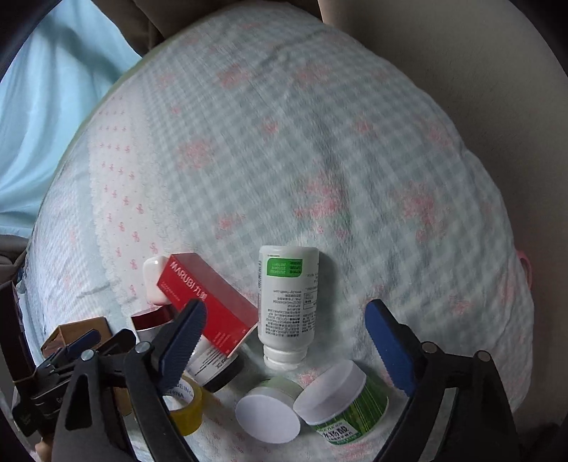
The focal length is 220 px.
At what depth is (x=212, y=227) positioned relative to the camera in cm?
22.1

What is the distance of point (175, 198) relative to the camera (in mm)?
235

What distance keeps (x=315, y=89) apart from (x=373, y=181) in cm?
12.9

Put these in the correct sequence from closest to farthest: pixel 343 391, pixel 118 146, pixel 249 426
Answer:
pixel 343 391 < pixel 249 426 < pixel 118 146

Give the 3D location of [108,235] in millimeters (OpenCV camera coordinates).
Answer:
(-283, -12, 264)

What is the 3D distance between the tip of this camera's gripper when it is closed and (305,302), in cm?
3.5

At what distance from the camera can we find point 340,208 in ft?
0.627

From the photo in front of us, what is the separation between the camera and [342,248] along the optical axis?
0.190m

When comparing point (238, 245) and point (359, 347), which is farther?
point (238, 245)

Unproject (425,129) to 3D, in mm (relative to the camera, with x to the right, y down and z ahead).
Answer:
(152, -123, 176)

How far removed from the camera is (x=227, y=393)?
213mm

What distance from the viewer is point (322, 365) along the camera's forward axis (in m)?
0.189

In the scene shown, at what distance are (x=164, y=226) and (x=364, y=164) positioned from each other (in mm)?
233

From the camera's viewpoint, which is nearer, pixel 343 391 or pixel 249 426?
pixel 343 391

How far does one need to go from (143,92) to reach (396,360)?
19.59 inches

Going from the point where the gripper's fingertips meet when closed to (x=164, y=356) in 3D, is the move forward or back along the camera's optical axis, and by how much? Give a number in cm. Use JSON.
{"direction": "back", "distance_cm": 6.2}

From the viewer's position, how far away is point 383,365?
0.574 feet

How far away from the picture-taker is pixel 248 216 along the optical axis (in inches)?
8.36

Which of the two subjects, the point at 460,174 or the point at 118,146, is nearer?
the point at 460,174

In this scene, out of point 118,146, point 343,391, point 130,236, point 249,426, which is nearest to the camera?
point 343,391

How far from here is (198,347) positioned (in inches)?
7.05

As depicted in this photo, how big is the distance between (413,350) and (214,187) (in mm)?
225

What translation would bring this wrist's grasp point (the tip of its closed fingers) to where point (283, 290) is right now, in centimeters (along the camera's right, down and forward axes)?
(-0.2, -0.2, 2.8)

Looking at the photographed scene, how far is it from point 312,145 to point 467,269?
0.202 metres

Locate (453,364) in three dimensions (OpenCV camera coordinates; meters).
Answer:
(0.064, 0.046, 0.054)

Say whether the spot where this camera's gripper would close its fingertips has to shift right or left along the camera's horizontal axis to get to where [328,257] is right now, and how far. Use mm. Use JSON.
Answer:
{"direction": "right", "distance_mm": 38}

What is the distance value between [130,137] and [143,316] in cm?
28.9
